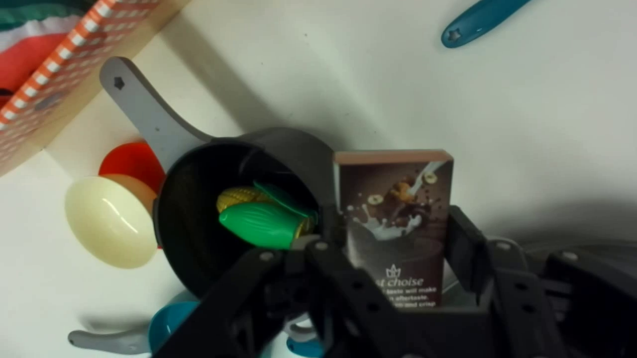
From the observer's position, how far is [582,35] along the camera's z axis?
0.713 feet

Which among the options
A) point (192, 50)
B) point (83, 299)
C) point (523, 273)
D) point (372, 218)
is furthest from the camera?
point (83, 299)

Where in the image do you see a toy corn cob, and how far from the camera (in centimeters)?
(263, 223), 25.4 centimeters

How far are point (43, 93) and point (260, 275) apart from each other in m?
0.172

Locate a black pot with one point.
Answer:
(304,154)

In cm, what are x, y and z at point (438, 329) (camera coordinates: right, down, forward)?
(2.9, 3.7, 8.9)

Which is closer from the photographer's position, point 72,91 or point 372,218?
point 372,218

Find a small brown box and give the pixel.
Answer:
[398,198]

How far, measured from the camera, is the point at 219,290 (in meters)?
0.101

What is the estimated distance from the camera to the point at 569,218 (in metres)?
0.254

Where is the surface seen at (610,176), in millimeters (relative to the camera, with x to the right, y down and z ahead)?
(190, -2, 239)

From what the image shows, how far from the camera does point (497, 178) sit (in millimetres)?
255

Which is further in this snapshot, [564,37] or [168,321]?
[168,321]

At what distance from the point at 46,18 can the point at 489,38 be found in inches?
9.82

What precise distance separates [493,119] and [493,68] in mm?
32

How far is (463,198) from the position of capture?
26.4cm

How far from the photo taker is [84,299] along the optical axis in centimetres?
37.5

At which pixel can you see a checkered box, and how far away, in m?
[64,74], 0.193 m

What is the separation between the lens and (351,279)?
9.9cm

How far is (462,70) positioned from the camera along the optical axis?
237 millimetres

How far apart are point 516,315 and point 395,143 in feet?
0.612
